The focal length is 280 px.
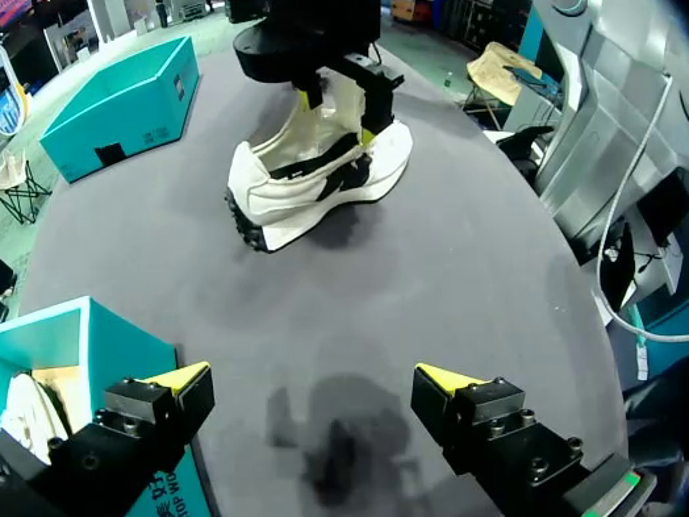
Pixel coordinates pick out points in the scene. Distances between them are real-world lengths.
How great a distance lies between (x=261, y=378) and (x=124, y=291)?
0.21 meters

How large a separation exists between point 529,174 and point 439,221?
2.472ft

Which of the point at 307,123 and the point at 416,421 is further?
the point at 307,123

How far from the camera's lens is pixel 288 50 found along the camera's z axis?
0.456 feet

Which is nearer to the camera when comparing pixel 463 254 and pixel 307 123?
pixel 307 123

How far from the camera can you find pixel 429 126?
0.49m

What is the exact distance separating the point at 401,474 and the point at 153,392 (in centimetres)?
25.2

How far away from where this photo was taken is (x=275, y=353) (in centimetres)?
26.1

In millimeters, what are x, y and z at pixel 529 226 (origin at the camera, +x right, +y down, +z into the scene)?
(305, -54, 383)

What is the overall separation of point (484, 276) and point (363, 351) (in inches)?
7.30

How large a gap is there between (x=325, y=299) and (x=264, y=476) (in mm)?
198

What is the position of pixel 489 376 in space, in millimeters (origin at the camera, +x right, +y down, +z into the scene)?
(166, 130, 262)

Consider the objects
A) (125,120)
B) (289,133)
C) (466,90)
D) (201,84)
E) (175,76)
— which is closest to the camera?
(289,133)

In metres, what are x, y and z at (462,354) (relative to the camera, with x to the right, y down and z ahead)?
(0.131, 0.104, 0.274)

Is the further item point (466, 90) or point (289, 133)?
point (466, 90)

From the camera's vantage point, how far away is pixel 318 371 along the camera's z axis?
0.26m

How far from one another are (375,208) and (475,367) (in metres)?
0.23

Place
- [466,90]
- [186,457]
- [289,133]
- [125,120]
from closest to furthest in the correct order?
1. [186,457]
2. [289,133]
3. [125,120]
4. [466,90]

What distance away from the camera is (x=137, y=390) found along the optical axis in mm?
58

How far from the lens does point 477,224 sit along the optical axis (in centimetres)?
37.0

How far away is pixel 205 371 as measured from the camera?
0.303ft

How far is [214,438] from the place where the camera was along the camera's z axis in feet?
0.68

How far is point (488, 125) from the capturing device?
1861 millimetres
